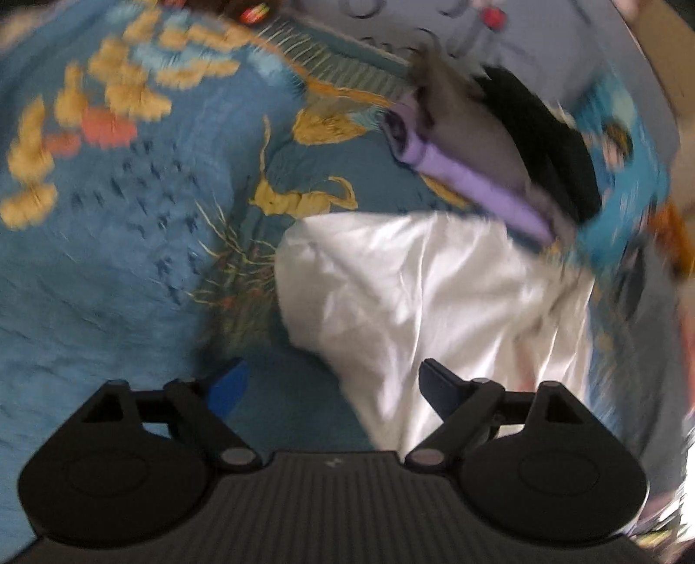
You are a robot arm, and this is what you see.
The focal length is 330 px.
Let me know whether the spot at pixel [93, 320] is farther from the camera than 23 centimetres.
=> no
